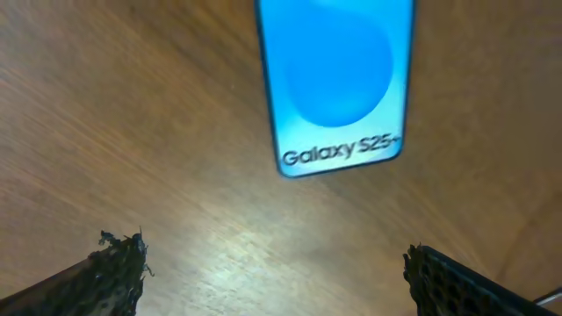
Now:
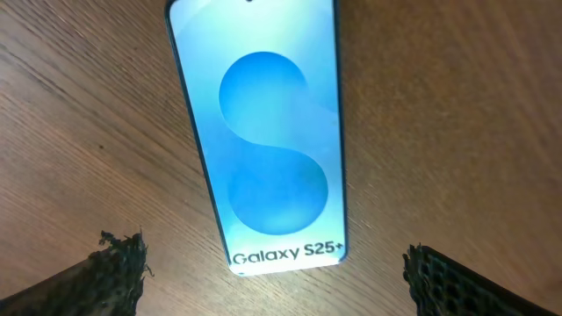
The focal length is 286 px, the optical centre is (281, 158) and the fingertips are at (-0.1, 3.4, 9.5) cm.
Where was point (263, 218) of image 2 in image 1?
[320, 106]
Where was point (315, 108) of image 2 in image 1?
out of view
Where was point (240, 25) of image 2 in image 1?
out of view
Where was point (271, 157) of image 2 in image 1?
[338, 26]
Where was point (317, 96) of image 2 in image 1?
out of view
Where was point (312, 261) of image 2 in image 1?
[365, 158]
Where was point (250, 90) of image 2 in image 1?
out of view
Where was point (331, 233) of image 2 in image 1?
[389, 124]
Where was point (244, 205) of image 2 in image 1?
[302, 90]
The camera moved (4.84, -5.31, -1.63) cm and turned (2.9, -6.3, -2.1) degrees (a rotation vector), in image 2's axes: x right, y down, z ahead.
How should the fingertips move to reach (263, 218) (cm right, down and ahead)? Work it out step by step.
Match in image 1: (320, 106)
Lens distortion: small
Corrected for the turn = (320, 106) rotated by (-2.9, 6.3, 2.1) degrees = (354, 122)
Parallax in y = 122 - 218 = -96 px
Pixels from centre = 122 - 158 = -36 px
Depth = (focal length × move down - pixels from centre × move ahead) / parallax = (286 × (-5.31) - (-36) × (-1.63)) / (-96) = (-1518.66 - 58.68) / (-96) = -1577.34 / (-96) = 16.4 cm
Right of the camera = (x - centre x) × depth / focal length = (263 - 281) × 16.4 / 286 = -1.0 cm
Down from the camera = (y - centre y) × depth / focal length = (218 - 158) × 16.4 / 286 = 3.4 cm
Offset = (right, down, depth) - fingertips = (-1.0, 3.4, 16.4) - (-0.1, 3.4, 9.5) = (-0.9, 0.0, 6.9) cm
Between the fingers? no
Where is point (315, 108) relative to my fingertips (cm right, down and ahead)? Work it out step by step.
Match in image 1: out of view, so can't triangulate
Estimated depth ≈ 14.2 cm
Right of the camera = (x - centre x) × depth / focal length = (315 - 281) × 14.2 / 286 = 1.7 cm
Down from the camera = (y - centre y) × depth / focal length = (108 - 158) × 14.2 / 286 = -2.5 cm
Offset = (right, down, depth) - fingertips = (1.7, -2.5, 14.2) - (-0.1, 3.4, 9.5) = (1.8, -5.9, 4.7) cm
Between the fingers? no
